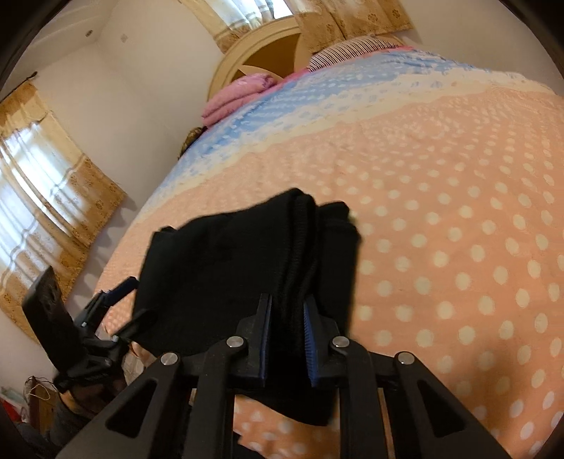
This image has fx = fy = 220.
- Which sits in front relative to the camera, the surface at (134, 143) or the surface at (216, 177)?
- The surface at (216, 177).
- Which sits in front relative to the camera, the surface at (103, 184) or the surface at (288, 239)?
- The surface at (288, 239).
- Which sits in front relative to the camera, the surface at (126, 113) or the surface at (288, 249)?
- The surface at (288, 249).
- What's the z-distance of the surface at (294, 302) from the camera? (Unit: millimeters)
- About 131 mm.
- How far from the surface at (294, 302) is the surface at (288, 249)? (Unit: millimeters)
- About 39 mm.
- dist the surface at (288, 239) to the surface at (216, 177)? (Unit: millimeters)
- About 408 mm.
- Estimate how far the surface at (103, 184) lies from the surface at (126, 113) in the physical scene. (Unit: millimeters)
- About 863 mm.
